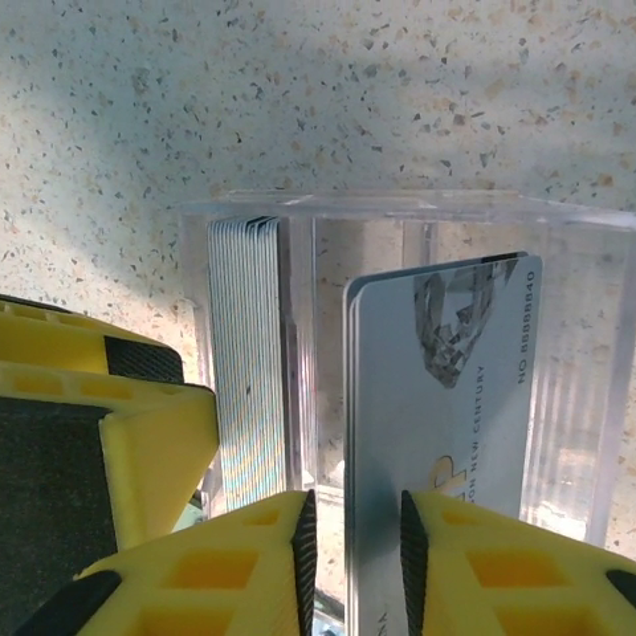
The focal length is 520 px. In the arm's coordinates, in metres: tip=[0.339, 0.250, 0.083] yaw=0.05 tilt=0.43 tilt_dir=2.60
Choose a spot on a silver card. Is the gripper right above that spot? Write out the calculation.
Silver card: at (448, 399)
Where the gripper would land: (358, 516)
Offset right in the image ≈ 0.012 m
Offset up in the image ≈ 0.016 m
Image right, in the arm's axes = (cos(yaw), sin(yaw)) = (cos(0.05), sin(0.05)) = (0.999, 0.050)
Image up, in the arm's axes = (-sin(yaw), cos(yaw)) = (-0.050, 0.999)
Move = offset right × image right + offset up × image up = 0.012 × (0.999, 0.050) + 0.016 × (-0.050, 0.999) = (0.011, 0.017) m
Target = tip + move = (0.339, 0.250) + (0.011, 0.017) = (0.350, 0.267) m
Distance to move = √(0.011² + 0.017²) = 0.02025 m
Lined up (within 0.02 m)? 0.02025 ≥ 0.02, so no
